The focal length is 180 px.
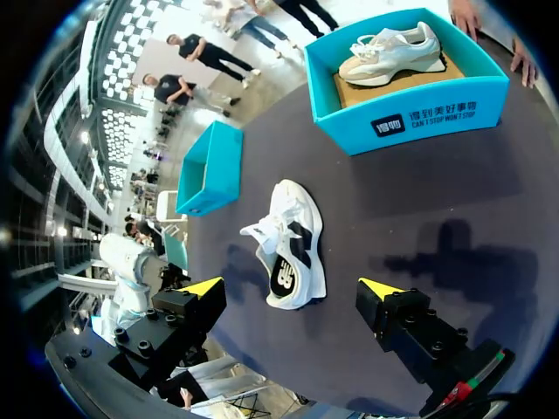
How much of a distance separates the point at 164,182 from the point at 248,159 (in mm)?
5756

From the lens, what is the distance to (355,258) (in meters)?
0.34

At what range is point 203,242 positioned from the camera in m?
0.80

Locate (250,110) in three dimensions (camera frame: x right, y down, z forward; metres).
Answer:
(-0.582, -1.468, 2.245)

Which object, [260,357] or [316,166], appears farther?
[260,357]

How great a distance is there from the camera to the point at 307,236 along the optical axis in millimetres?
374

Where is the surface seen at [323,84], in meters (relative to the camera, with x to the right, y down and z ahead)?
(0.073, -0.296, 0.337)

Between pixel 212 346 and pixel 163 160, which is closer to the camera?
pixel 212 346

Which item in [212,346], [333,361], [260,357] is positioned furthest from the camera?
[212,346]

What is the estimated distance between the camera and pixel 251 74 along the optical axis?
8.030ft

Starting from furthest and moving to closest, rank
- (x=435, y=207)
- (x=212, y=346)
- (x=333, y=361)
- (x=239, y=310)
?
(x=212, y=346) > (x=239, y=310) > (x=333, y=361) > (x=435, y=207)

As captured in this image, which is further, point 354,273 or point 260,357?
point 260,357

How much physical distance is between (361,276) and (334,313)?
104 mm

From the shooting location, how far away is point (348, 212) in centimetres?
36.6

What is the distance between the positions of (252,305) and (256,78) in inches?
124.28

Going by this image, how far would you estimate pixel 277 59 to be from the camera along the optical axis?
210.7 centimetres

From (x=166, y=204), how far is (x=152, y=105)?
5723 mm

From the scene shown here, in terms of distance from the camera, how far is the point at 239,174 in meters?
0.65

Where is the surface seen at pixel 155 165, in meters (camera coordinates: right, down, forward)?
(-4.979, -1.809, 5.228)

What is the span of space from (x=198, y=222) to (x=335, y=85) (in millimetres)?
857

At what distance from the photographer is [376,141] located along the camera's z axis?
308mm

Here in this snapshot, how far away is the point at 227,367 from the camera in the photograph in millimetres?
1508

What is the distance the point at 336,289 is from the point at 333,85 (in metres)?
0.51
